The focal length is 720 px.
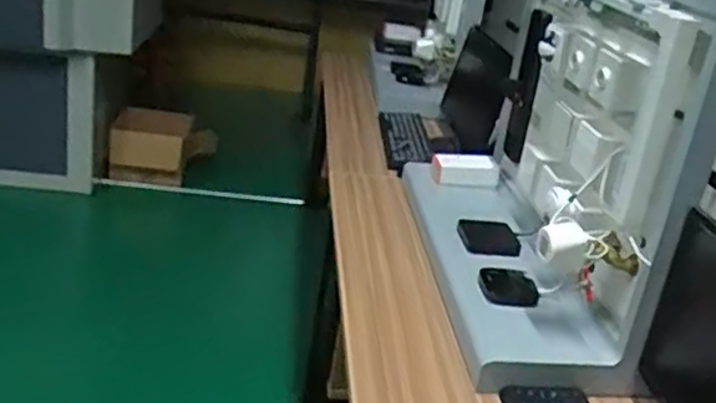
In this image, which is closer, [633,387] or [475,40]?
[633,387]

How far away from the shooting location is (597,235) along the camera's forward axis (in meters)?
1.251

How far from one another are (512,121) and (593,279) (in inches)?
25.35

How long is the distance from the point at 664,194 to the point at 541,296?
344 millimetres

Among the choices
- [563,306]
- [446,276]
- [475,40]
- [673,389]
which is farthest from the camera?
[475,40]

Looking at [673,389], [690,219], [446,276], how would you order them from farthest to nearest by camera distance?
[446,276] → [673,389] → [690,219]

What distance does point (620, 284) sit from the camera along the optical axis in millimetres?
1220

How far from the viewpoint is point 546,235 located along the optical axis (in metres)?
1.200

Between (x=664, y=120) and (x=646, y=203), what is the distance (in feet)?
0.475

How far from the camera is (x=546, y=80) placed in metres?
1.690

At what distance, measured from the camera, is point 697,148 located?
104.6cm

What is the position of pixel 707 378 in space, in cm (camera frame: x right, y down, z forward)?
(57.9, 29.5, 116.2)

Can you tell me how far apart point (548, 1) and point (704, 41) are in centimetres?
78.4

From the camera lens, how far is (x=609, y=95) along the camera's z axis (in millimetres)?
1247

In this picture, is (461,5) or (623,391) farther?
(461,5)

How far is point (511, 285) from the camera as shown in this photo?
53.10 inches

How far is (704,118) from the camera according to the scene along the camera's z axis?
102.1 cm

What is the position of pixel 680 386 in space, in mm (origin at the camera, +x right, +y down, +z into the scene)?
(547, 315, 1195)

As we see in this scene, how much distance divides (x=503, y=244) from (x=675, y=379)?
1.494ft

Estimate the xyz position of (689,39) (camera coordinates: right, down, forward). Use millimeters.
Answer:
(487, -239, 1014)

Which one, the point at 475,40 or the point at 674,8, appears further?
the point at 475,40

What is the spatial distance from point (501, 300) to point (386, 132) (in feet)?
3.610

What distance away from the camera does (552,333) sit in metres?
1.276
